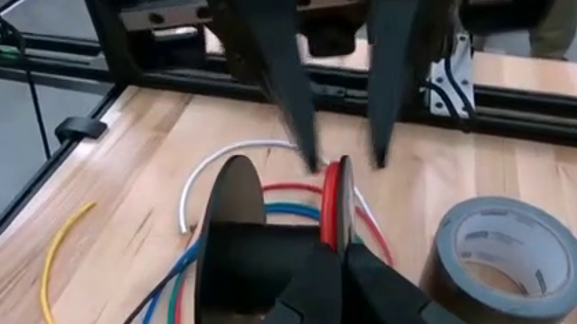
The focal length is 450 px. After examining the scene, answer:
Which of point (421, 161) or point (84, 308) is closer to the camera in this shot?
point (84, 308)

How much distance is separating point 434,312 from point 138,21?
168 millimetres

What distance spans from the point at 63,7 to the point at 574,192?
2891mm

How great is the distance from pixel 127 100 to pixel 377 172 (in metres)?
0.338

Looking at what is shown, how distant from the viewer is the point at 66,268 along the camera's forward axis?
0.401m

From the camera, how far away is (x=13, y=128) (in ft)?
5.964

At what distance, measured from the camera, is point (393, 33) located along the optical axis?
0.480 ft

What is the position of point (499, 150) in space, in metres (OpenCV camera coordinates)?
(0.239, -0.013, 0.498)

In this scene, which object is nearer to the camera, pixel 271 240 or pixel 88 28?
pixel 271 240

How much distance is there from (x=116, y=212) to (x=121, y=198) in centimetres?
1.9

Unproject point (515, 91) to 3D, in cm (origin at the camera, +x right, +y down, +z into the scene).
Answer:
(28.0, -8.7, 54.5)

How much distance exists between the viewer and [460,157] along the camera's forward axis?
0.492 metres

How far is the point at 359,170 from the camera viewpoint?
48.1 centimetres

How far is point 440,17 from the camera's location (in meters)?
0.171

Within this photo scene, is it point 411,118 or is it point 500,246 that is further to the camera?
point 411,118

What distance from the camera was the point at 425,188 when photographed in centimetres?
46.0

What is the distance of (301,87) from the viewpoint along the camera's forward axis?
143mm

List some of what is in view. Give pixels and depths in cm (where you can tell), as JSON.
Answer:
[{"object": "thin red flexible cord", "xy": [330, 201]}, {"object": "glossy grey tape roll", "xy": [510, 258], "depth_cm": 36.0}]
